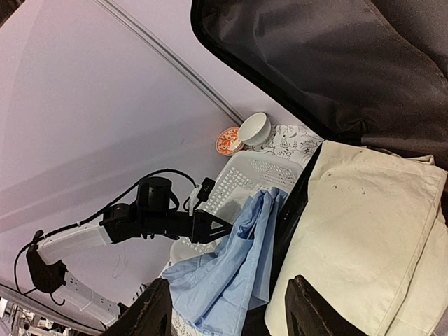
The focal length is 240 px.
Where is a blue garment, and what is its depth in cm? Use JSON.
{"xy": [215, 286], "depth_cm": 37.0}
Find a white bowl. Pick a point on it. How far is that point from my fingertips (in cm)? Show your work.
Where the fingertips would meet: pixel (228, 288), depth ~ 9.3 cm
White bowl: pixel (254, 132), depth ~ 74.8 cm
Forward = object depth - fingertip depth = 74.8 - 9.3 = 65.5 cm
Right of the fingertips ~ 9.1 cm
Down from the fingertips ~ -16.0 cm
Distance = sqrt(forward**2 + right**2 + down**2) = sqrt(65.5**2 + 9.1**2 + (-16.0)**2) = 68.0 cm
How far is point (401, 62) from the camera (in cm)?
25.8
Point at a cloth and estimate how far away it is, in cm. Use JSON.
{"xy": [367, 220], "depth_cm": 27.4}
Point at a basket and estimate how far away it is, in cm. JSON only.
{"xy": [253, 171], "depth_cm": 62.4}
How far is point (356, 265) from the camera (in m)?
0.250
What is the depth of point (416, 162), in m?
0.283
